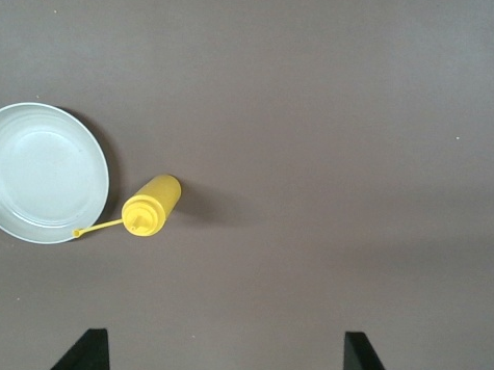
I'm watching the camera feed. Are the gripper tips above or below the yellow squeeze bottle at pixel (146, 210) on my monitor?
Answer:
below
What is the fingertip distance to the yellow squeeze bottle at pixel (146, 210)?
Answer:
about 0.289 m
